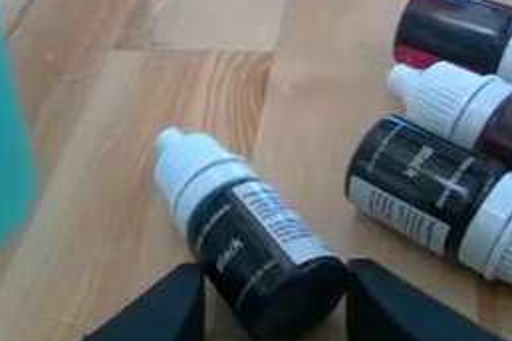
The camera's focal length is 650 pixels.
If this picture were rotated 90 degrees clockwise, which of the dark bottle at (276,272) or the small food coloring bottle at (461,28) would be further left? the dark bottle
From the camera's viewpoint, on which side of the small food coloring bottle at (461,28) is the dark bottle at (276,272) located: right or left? left
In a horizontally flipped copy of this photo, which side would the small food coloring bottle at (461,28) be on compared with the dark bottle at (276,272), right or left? left
